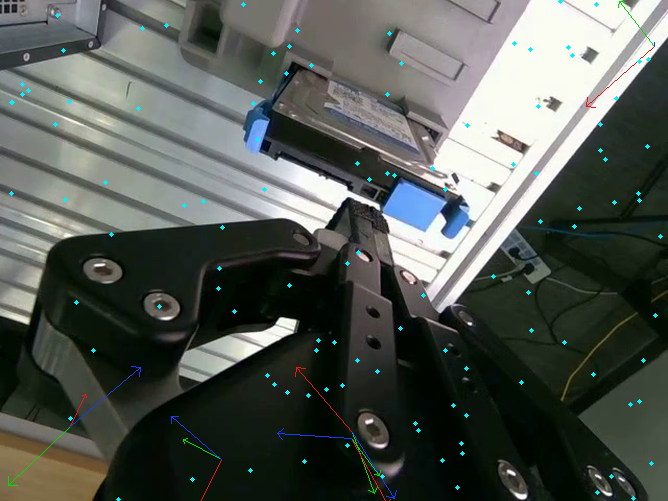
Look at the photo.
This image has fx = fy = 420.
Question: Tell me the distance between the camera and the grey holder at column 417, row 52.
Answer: 29.7 cm

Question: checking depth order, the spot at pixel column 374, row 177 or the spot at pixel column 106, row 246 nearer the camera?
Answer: the spot at pixel column 106, row 246

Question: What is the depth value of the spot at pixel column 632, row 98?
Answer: 108.0 cm

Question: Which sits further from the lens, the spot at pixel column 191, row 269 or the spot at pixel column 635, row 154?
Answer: the spot at pixel column 635, row 154

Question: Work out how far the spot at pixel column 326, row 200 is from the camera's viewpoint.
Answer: 38.1 cm

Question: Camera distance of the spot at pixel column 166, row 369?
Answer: 7.3 cm

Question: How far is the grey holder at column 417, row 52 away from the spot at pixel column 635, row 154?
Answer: 117.4 cm

